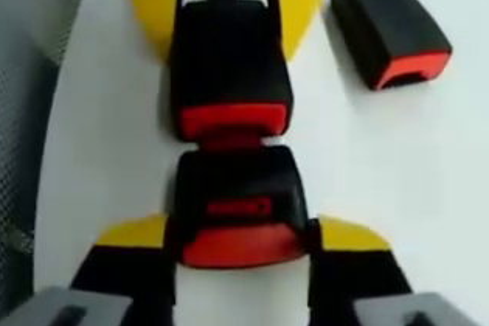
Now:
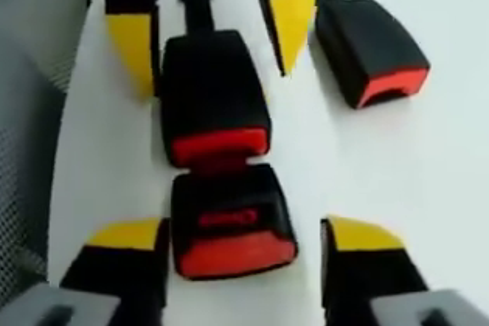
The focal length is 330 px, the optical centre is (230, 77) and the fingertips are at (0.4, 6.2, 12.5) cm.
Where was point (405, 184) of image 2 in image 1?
[422, 173]
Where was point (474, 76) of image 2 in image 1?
out of view
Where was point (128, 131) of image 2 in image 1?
[133, 103]
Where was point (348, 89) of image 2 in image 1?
[366, 69]
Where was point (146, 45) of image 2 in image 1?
[171, 19]
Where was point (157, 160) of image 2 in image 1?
[163, 133]
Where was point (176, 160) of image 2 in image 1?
[184, 134]
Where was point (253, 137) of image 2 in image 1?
[272, 113]
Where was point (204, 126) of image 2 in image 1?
[217, 99]
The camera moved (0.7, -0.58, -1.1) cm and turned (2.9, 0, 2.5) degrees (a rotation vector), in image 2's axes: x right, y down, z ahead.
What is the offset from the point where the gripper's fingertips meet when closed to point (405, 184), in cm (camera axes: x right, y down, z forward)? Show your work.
In image 1: (422, 173)
Lens distortion: too large to triangulate
Depth ≈ 15.5 cm
Right of the camera ≈ 9.6 cm
Down from the camera ≈ 5.8 cm
Offset = (right, down, depth) − fingertips = (9.6, 5.8, 15.5) − (0.4, 6.2, 12.5) = (9.2, -0.4, 3.0) cm
Would closing now pinch that exact spot? no
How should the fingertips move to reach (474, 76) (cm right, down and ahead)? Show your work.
In image 1: out of view, so can't triangulate
Depth ≈ 19.8 cm
Right of the camera ≈ 18.3 cm
Down from the camera ≈ -0.1 cm
Offset = (right, down, depth) − fingertips = (18.3, -0.1, 19.8) − (0.4, 6.2, 12.5) = (17.9, -6.3, 7.3) cm
Would closing now pinch that exact spot? no
